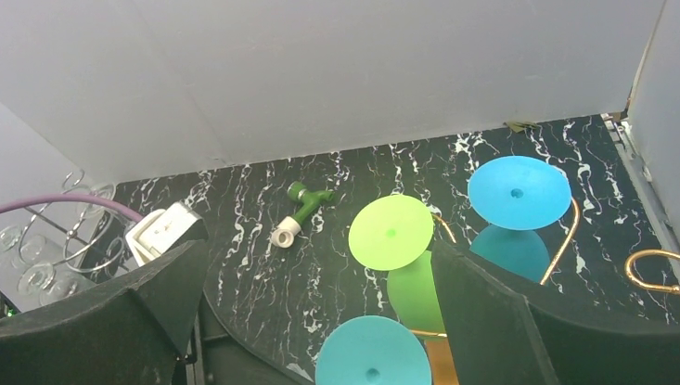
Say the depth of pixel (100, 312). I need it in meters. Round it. 0.08 metres
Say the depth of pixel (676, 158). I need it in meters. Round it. 0.61 metres
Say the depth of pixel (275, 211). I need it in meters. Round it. 0.82 metres
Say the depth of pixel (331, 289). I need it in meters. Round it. 0.69 metres
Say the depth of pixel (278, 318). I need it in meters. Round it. 0.68 metres
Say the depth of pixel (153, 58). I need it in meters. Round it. 0.72 metres
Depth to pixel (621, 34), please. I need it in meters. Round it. 0.65 metres
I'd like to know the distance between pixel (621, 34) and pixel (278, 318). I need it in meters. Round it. 0.72 metres
